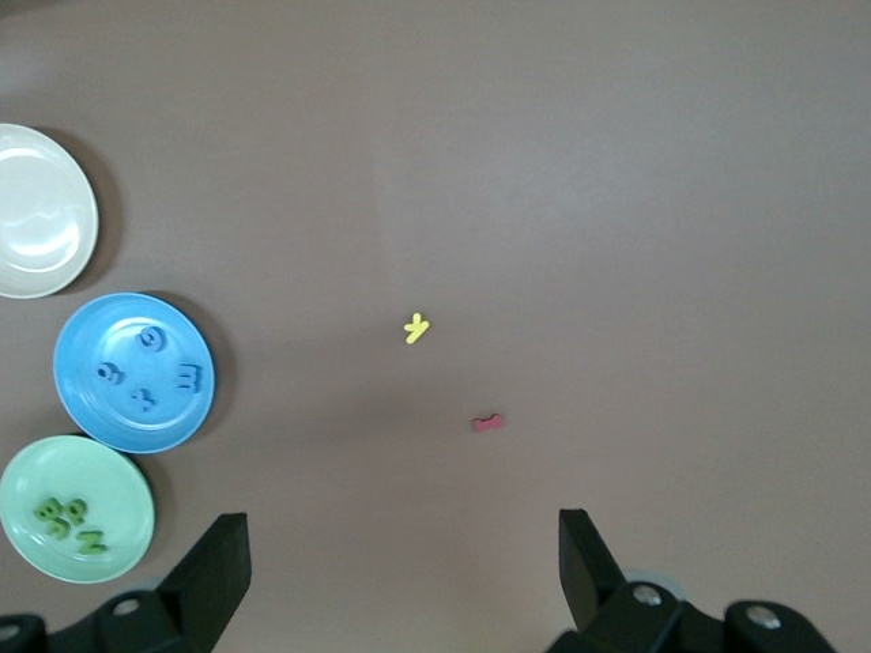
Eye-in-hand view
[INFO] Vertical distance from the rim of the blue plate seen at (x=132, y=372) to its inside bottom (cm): 1.9
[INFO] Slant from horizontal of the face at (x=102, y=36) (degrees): 0
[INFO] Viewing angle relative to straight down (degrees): 9
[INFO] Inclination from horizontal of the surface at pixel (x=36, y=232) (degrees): 2
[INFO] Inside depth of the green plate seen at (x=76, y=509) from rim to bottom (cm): 1.5
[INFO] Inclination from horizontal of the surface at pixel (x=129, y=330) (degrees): 2
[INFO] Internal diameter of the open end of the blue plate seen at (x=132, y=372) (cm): 18.0
